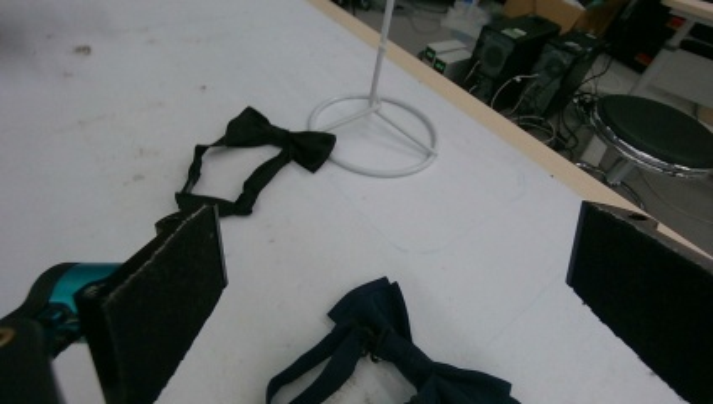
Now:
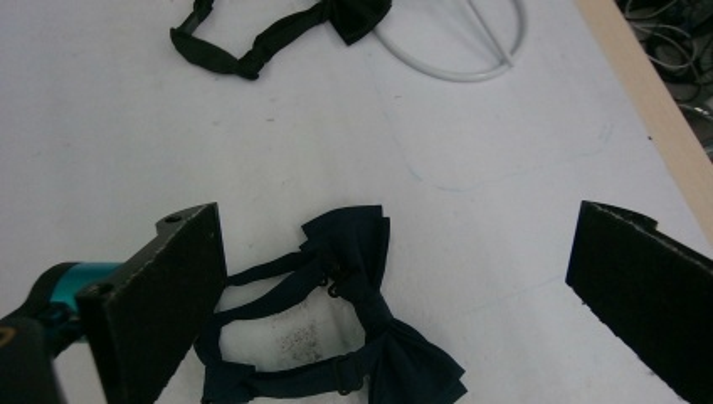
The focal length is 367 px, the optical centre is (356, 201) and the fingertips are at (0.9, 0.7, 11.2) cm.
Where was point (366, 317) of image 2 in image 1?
[411, 369]
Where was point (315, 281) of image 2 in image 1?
[356, 354]
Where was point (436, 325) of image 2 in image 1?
[470, 361]
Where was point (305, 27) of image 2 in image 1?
[277, 168]
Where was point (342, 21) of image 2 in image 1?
[303, 157]
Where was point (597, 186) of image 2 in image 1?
[536, 217]
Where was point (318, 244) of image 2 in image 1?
[347, 322]
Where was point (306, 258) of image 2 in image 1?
[343, 333]
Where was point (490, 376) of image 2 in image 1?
[533, 391]
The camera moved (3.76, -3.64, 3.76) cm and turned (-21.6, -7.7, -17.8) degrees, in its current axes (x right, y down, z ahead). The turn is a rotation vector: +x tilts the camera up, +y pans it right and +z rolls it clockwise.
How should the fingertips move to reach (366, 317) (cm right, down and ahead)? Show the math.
Match in image 1: (411, 369)
Lens distortion: small
Corrected for the turn = (411, 369) rotated by (21.6, 7.7, 17.8) degrees = (425, 239)
Parallax in y = 239 - 317 = -78 px
Pixels from centre = 239 - 201 = 38 px
Depth = (focal length * move down - pixels from centre * move ahead) / parallax = (367 * (-3.64) - 38 * 3.76) / (-78) = (-1335.88 - 142.88) / (-78) = -1478.76 / (-78) = 19.0 cm
Right of the camera = (x - centre x) * depth / focal length = (366 - 356) * 19.0 / 367 = 0.5 cm
Down from the camera = (y - centre y) * depth / focal length = (317 - 201) * 19.0 / 367 = 6.0 cm
From the fingertips = (right, down, depth) - fingertips = (0.5, 6.0, 19.0) - (0.9, 0.7, 11.2) = (-0.4, 5.3, 7.8) cm
Between the fingers? no
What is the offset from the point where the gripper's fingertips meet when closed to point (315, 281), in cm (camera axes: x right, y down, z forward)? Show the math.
Match in image 1: (356, 354)
Lens distortion: small
Corrected for the turn = (356, 354) rotated by (21.6, 7.7, 17.8) degrees = (381, 210)
Parallax in y = 210 - 281 = -71 px
Pixels from centre = 210 - 201 = 9 px
Depth = (focal length * move down - pixels from centre * move ahead) / parallax = (367 * (-3.64) - 9 * 3.76) / (-71) = (-1335.88 - 33.84) / (-71) = -1369.72 / (-71) = 19.3 cm
Right of the camera = (x - centre x) * depth / focal length = (315 - 356) * 19.3 / 367 = -2.2 cm
Down from the camera = (y - centre y) * depth / focal length = (281 - 201) * 19.3 / 367 = 4.2 cm
From the fingertips = (right, down, depth) - fingertips = (-2.2, 4.2, 19.3) - (0.9, 0.7, 11.2) = (-3.1, 3.5, 8.1) cm
Between the fingers? no
